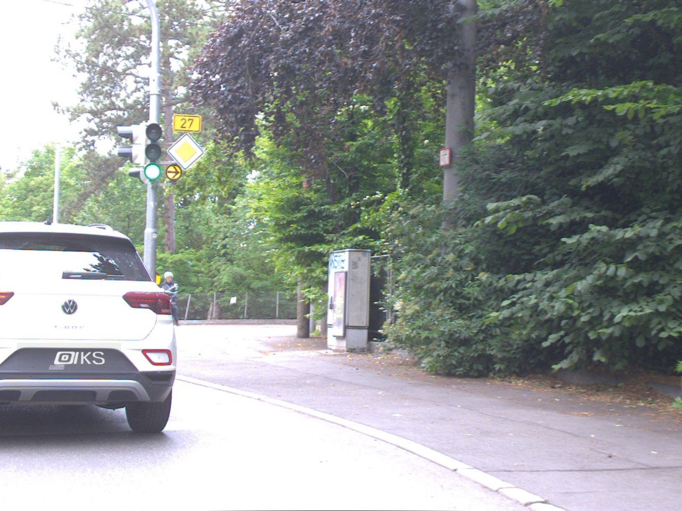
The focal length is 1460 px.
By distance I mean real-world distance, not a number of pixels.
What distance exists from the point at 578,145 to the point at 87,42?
4450 cm

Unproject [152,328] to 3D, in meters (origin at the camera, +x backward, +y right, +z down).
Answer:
(-9.72, -1.26, 0.49)

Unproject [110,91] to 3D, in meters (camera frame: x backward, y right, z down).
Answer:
(-65.64, -10.39, -7.32)

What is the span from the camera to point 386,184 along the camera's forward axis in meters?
22.0

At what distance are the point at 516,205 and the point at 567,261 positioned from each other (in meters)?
0.78

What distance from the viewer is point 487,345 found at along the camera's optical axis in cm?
1550

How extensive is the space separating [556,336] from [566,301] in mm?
536

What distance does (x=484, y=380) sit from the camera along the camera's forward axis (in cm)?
1547

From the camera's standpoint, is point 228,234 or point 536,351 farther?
point 228,234

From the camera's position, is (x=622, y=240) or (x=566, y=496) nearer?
(x=566, y=496)

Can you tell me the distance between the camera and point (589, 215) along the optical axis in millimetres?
13534

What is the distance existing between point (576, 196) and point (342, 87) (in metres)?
4.42

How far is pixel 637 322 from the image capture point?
1290cm

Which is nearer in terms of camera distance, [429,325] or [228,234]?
[429,325]

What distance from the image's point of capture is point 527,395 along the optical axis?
46.0 ft

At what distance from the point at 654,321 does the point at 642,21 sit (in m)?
2.73

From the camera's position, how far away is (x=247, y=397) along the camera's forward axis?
555 inches

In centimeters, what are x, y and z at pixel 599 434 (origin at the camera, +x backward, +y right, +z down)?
(-1122, 198, 136)

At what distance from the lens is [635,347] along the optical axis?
13464 mm

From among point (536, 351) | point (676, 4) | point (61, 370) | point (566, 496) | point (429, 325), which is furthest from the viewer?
point (429, 325)

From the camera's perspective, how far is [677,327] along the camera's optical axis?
12.7 meters

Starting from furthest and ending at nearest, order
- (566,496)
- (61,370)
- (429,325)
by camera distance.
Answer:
(429,325), (61,370), (566,496)

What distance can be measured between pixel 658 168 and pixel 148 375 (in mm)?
5616
